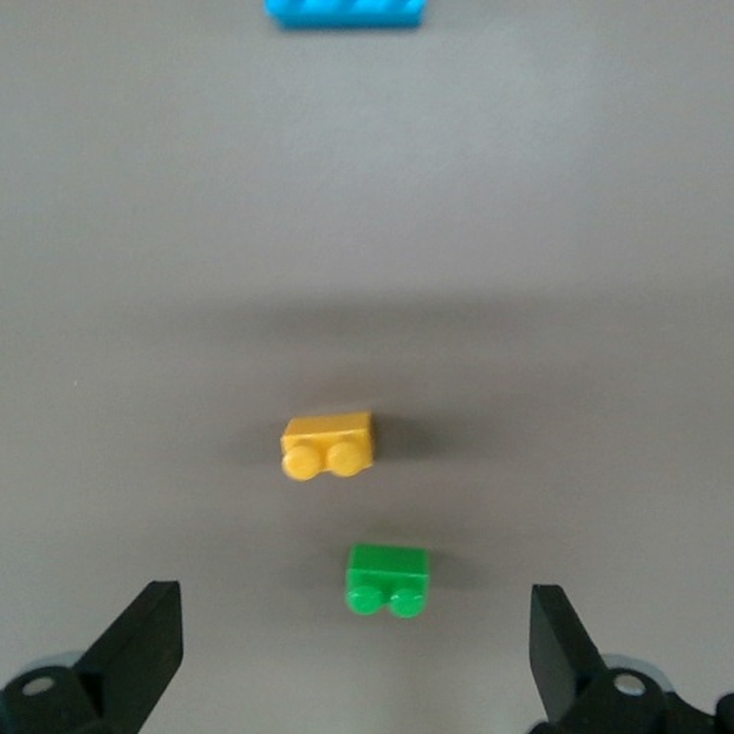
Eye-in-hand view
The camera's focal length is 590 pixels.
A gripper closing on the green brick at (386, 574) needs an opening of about 0.06 meters.
